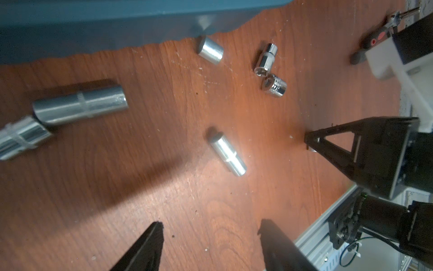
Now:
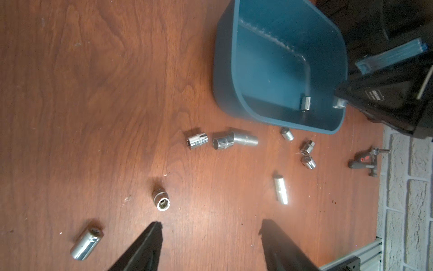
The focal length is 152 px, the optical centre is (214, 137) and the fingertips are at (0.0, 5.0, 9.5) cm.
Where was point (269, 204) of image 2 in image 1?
[217, 183]
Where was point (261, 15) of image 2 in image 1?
out of view
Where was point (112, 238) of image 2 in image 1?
out of view
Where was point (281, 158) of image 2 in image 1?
[215, 101]
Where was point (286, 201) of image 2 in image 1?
[242, 169]
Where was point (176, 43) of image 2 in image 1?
out of view
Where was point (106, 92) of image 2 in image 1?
out of view
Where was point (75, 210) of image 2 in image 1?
out of view
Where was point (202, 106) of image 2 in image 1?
out of view
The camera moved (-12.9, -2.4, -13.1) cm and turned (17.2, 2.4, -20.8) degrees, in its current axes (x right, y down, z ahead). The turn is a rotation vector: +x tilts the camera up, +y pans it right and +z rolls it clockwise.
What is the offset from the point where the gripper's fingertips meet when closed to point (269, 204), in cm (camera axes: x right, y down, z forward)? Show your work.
Same point in image 1: (217, 183)
Lens distortion: small
Without the rotation = (217, 183) rotated by (-17.2, -2.4, 20.8) degrees = (182, 235)
Parallax in x = 182 - 269 = -87 px
Pixels from centre = 182 - 214 = -32 px
Depth = (focal length · move right - pixels from centre · move ahead) / parallax = (152 · (-12.9) - (-32) · (-13.1)) / (-87) = (-1960.8 - 419.2) / (-87) = -2380 / (-87) = 27.4 cm
Right of the camera ≈ 10.0 cm
Down from the camera ≈ 11.3 cm
Offset = (right, down, depth) - fingertips = (10.0, 11.3, 27.4) - (0.0, 5.0, 9.5) = (10.0, 6.3, 17.9) cm
Between the fingers? no
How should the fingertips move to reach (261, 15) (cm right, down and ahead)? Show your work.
Same point in image 1: out of view, so can't triangulate
Estimated depth ≈ 22.5 cm
Right of the camera ≈ 7.0 cm
Down from the camera ≈ -16.9 cm
Offset = (right, down, depth) - fingertips = (7.0, -16.9, 22.5) - (0.0, 5.0, 9.5) = (7.0, -21.9, 13.0) cm
Between the fingers? no
